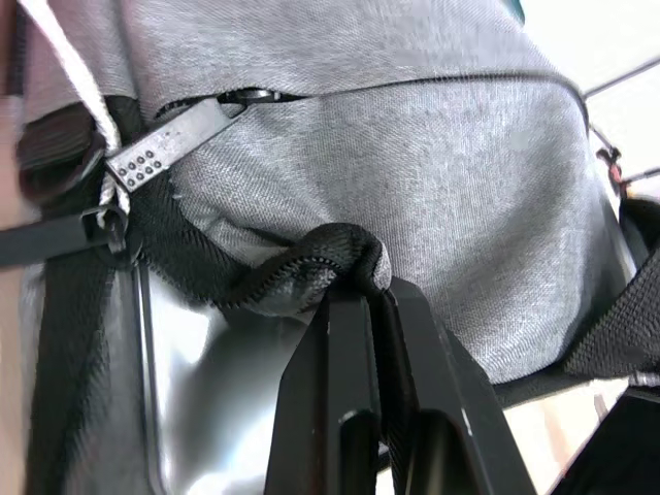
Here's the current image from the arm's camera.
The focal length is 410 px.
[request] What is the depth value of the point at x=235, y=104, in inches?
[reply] 3.8 in
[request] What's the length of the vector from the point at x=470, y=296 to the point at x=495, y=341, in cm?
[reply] 1.2 cm
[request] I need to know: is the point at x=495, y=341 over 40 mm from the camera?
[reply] yes
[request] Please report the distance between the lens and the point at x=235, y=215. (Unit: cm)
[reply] 9.5 cm
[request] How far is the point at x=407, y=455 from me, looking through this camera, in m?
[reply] 0.061 m
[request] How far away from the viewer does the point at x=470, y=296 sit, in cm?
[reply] 10.3 cm
